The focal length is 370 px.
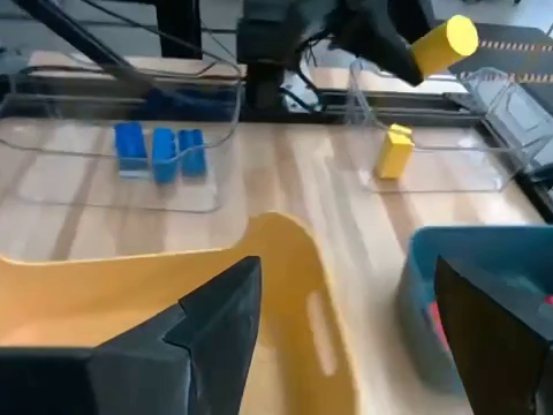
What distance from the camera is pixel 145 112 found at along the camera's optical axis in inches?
21.24

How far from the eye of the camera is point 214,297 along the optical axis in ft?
0.261

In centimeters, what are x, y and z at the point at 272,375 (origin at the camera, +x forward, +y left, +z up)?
(31.9, 0.3, -14.3)

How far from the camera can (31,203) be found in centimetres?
42.9

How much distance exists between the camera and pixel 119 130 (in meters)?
0.484

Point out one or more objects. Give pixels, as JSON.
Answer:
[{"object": "clear tray", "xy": [442, 173]}]

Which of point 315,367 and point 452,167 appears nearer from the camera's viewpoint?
point 315,367

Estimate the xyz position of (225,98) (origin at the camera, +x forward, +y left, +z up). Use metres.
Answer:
(0.569, 0.075, 0.162)

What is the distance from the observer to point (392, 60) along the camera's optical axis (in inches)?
11.16

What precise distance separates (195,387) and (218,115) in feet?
1.700

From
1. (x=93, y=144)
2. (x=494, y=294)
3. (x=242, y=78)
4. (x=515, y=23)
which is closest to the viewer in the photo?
(x=494, y=294)

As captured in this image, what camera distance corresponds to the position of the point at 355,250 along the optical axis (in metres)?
0.423

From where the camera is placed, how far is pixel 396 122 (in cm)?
59.9

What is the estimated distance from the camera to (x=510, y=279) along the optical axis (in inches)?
15.83

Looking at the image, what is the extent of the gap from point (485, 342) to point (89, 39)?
52.3 cm

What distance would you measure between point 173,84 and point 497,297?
56.3 centimetres

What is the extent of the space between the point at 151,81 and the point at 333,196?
0.289 m

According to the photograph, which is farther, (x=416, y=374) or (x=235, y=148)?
(x=235, y=148)
